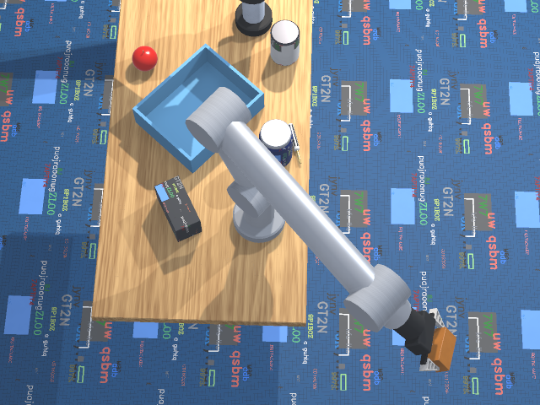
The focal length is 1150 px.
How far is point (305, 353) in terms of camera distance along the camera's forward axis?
11.541 ft

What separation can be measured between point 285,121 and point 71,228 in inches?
42.36

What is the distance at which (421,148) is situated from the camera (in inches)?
148.67

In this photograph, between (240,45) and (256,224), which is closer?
(256,224)

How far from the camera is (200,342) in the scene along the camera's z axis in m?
3.53

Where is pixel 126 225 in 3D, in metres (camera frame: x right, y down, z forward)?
(-0.346, 0.056, 2.784)

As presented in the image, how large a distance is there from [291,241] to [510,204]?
118.2 centimetres

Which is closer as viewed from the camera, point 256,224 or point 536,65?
point 256,224

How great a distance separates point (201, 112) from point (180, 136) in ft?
1.52

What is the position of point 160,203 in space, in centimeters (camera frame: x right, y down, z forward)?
(-26.3, 0.3, 277.8)

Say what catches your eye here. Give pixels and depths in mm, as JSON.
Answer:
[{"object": "box", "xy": [178, 208], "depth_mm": 2721}, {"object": "block", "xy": [442, 348], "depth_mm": 2503}]

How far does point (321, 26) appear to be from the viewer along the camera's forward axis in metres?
3.95

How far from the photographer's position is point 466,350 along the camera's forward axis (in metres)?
3.52

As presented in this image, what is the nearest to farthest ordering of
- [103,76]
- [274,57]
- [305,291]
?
[305,291] → [274,57] → [103,76]

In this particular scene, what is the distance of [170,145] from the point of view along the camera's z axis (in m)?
2.80

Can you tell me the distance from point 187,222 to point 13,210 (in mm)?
1177

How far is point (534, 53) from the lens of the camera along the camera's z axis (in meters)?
3.91

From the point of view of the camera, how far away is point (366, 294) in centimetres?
235.2
